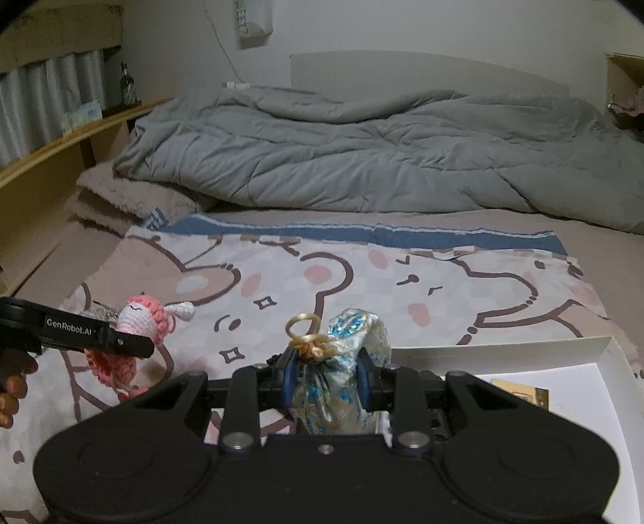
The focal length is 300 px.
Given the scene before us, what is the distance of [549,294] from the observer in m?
0.385

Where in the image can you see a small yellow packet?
[520,392]

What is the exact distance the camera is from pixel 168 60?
0.955 m

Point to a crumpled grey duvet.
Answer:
(362, 161)

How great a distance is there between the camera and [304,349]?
4.76 inches

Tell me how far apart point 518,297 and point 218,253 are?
20.90 inches

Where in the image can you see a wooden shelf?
(59, 137)

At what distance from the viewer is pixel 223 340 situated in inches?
15.10

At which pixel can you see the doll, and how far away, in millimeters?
[143, 319], 221 millimeters

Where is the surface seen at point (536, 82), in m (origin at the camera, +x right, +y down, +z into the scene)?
(0.840, -0.795, 0.790)

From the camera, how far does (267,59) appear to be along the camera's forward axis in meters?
0.955

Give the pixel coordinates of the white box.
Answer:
(580, 375)

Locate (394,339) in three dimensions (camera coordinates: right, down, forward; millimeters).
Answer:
(83, 76, 370)

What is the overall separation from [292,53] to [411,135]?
633 mm

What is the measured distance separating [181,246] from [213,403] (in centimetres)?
55.9

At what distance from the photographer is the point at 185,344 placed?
381mm

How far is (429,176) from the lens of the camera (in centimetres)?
65.1

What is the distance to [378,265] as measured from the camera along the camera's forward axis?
19.00 inches

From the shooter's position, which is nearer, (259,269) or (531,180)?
(259,269)

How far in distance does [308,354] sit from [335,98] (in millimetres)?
1156

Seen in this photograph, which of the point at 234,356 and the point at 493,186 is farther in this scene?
the point at 493,186
